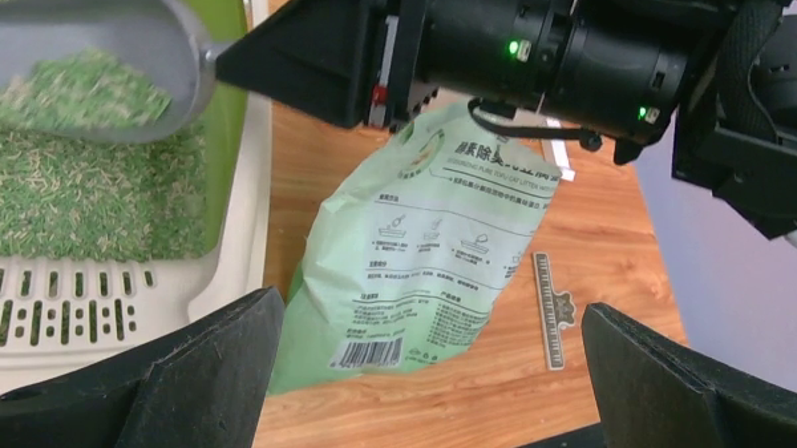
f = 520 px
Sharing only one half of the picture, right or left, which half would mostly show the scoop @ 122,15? left
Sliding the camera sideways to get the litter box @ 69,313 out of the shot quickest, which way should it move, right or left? right
